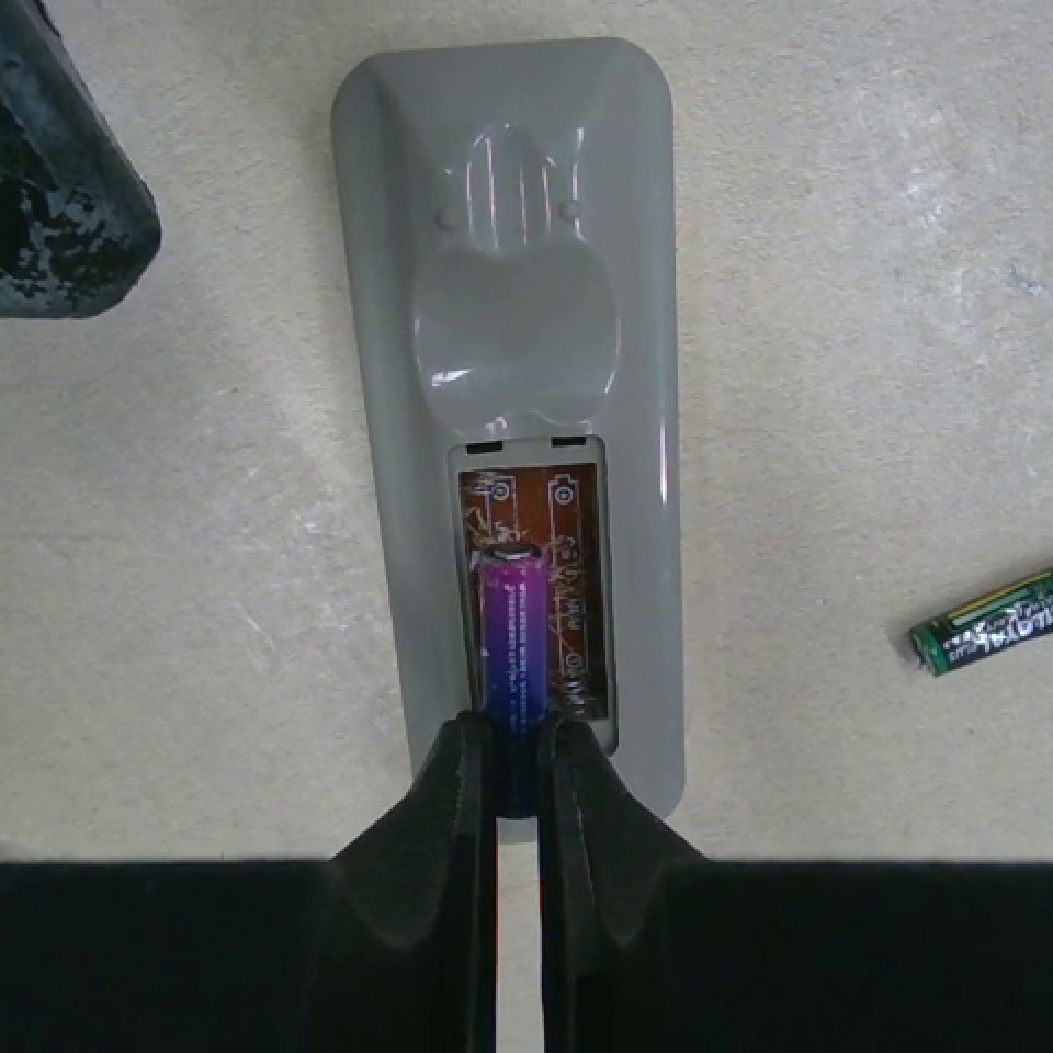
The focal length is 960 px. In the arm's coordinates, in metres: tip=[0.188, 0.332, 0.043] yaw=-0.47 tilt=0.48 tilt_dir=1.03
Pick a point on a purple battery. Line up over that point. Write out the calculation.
Purple battery: pixel (507, 569)
Going straight down, the gripper lands at: (518, 626)
Error right in the picture: about -0.002 m
Error up in the picture: about 0.025 m
Picture right, in the arm's axes = (cos(yaw), sin(yaw)) = (cos(-0.47), sin(-0.47)) = (0.892, -0.453)
Picture up, in the arm's axes = (-sin(yaw), cos(yaw)) = (0.453, 0.892)
Move = error right * picture right + error up * picture up = -0.002 * (0.892, -0.453) + 0.025 * (0.453, 0.892) = (0.010, 0.023) m
New position = tip + move = (0.188, 0.332) + (0.010, 0.023) = (0.198, 0.355) m
Length of the move = sqrt(0.010^2 + 0.023^2) = 0.025 m
Lined up before the move (within 0.02 m)? 0.025 >= 0.02, so no
